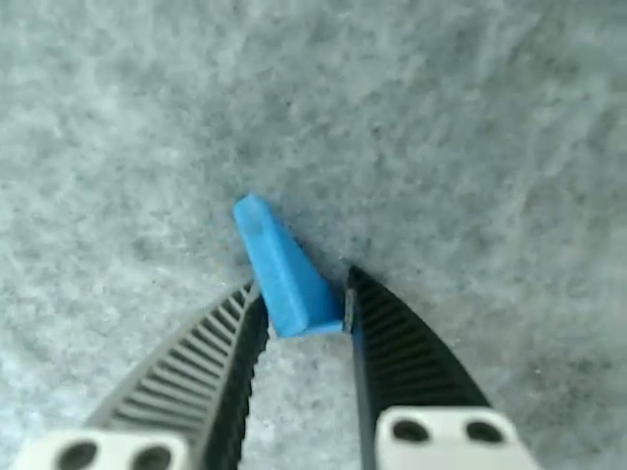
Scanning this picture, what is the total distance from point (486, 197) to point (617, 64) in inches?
1.48

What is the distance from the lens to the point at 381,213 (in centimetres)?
11.0

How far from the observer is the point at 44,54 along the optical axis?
0.094 meters

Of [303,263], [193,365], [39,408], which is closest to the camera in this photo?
[193,365]

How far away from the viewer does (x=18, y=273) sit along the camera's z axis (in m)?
0.117

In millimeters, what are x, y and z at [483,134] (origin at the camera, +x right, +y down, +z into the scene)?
(41, -21, 101)

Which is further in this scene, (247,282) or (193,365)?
(247,282)

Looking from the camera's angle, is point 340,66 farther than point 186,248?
No

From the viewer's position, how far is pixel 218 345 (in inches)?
3.77

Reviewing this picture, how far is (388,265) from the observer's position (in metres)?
0.118

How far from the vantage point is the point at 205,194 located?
4.20 inches

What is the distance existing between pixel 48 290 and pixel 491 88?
12.0 centimetres

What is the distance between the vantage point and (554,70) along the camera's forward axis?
0.309 feet

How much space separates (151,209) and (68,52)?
37mm

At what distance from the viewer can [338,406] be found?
143 millimetres

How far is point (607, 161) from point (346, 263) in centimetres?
6.6

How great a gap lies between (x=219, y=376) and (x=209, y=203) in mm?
41

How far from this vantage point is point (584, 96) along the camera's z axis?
0.317ft

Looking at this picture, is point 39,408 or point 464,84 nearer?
point 464,84

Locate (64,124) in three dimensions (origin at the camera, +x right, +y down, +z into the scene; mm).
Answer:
(-53, -23, 100)

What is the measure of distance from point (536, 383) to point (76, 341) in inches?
5.50

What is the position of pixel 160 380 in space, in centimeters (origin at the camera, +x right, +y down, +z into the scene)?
(-2.8, 2.9, 8.7)

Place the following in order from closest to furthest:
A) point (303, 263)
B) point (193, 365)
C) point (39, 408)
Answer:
point (193, 365)
point (303, 263)
point (39, 408)
